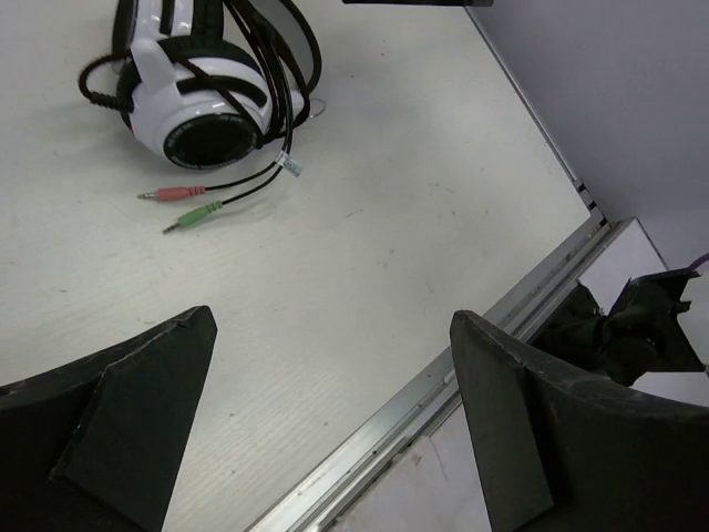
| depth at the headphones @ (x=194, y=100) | 268 millimetres |
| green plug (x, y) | (x=191, y=217) |
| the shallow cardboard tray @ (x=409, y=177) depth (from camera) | Not in this picture |
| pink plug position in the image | (x=167, y=194) |
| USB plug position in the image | Not in this picture |
